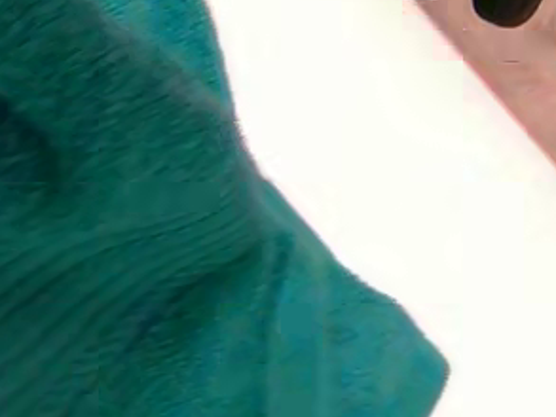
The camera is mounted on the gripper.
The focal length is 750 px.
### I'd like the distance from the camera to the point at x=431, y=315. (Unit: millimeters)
Somewhere near 340 mm.

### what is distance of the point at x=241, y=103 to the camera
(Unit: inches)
The point at x=241, y=103 sits about 13.3 in away.

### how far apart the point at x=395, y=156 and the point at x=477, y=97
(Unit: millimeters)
About 226 mm, straight-line.

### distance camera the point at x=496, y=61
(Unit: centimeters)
65.8 cm or so.

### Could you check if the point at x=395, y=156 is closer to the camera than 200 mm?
no

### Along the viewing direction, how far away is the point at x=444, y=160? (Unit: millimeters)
Roughly 470 mm.

